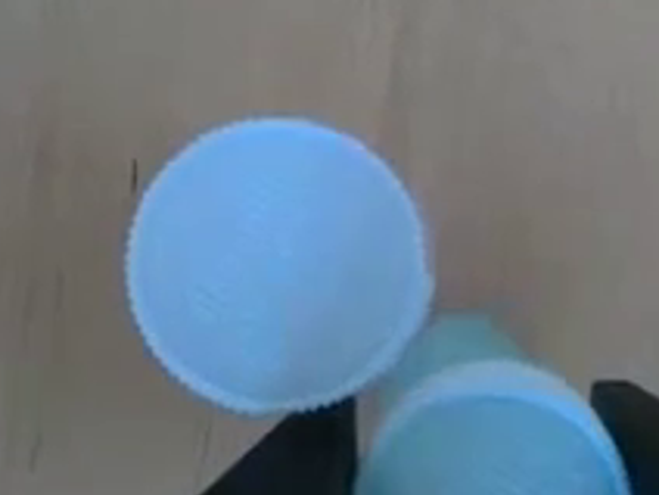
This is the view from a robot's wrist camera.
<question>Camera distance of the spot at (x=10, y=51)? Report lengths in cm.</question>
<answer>14.5 cm</answer>
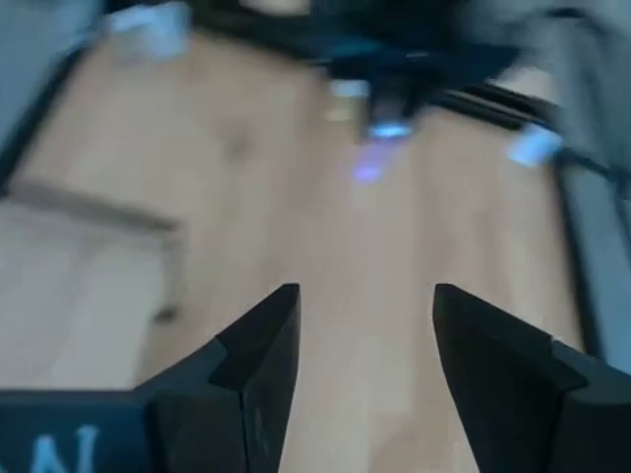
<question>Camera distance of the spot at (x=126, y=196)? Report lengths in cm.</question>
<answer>48.2 cm</answer>
